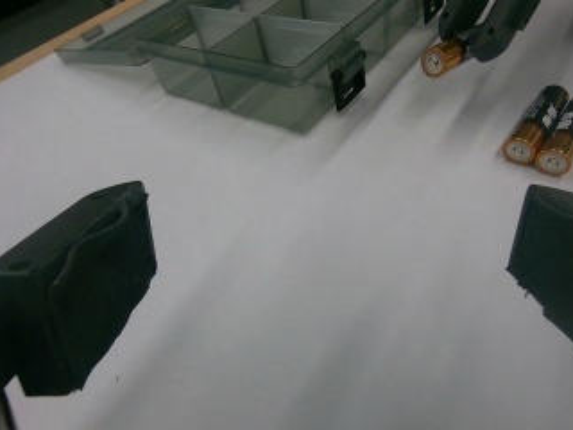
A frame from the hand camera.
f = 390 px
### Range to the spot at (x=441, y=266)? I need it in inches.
Looks like 5.9in.

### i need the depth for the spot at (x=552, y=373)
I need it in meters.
About 0.118m from the camera.

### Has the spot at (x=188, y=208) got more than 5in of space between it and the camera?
yep

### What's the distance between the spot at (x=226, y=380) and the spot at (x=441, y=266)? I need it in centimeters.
approx 9.2cm

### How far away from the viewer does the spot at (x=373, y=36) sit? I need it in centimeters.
23.4cm from the camera.

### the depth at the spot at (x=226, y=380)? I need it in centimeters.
Maybe 13.7cm.

